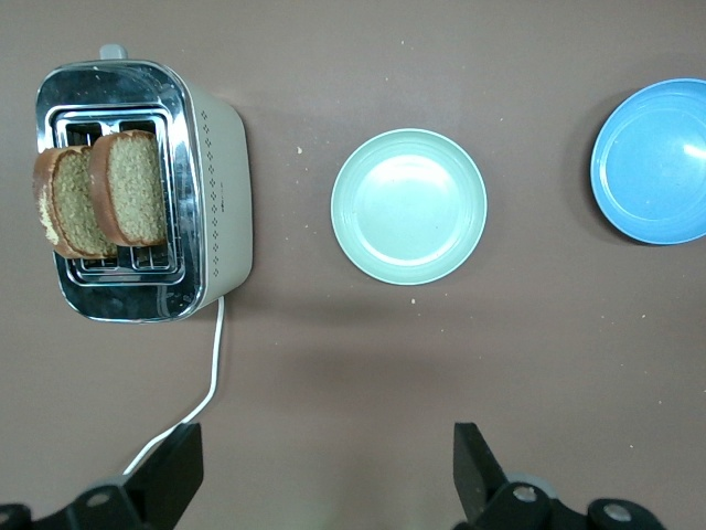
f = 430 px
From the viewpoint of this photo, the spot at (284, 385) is 62.1 centimetres away.
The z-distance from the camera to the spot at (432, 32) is 53.4 centimetres.
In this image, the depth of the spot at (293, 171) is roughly 57.1 centimetres.
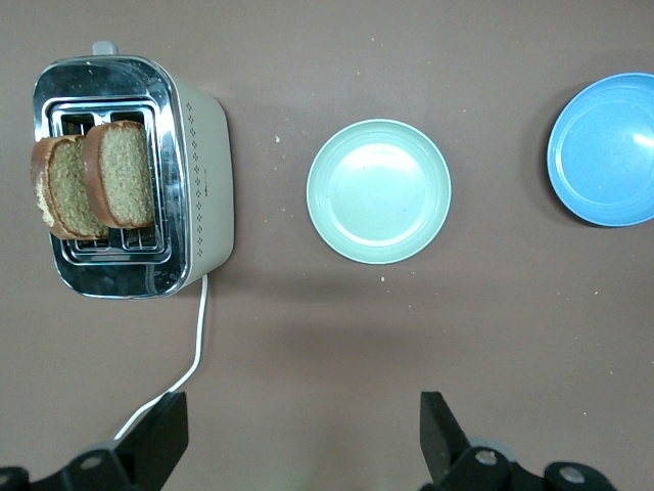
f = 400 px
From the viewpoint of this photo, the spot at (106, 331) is 62.8 centimetres away.
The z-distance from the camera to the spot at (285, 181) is 57.5 centimetres.
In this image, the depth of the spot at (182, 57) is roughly 55.5 centimetres.
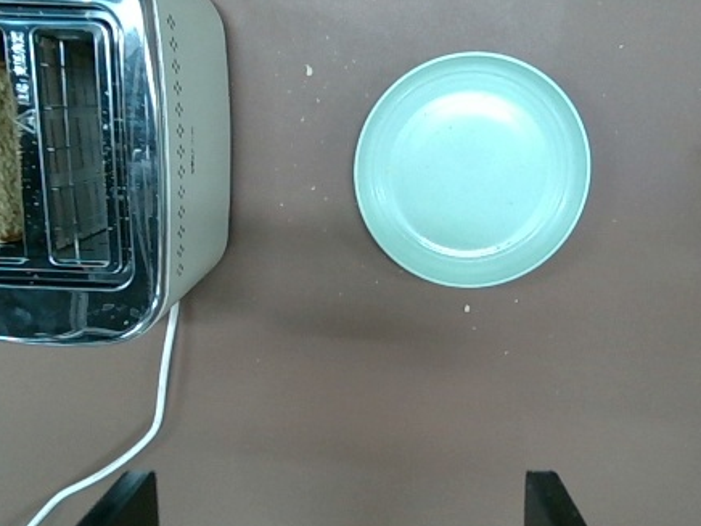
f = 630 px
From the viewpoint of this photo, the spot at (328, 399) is 60.6 centimetres away.
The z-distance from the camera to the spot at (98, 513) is 13.1 centimetres.
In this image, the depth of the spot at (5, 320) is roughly 40.3 centimetres.
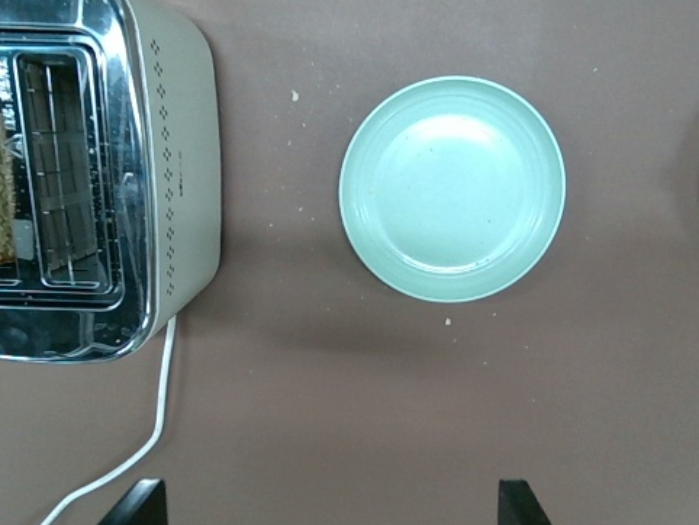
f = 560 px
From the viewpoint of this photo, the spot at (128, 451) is 59.6 centimetres away.
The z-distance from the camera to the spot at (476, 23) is 48.3 centimetres.
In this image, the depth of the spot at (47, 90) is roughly 35.2 centimetres.
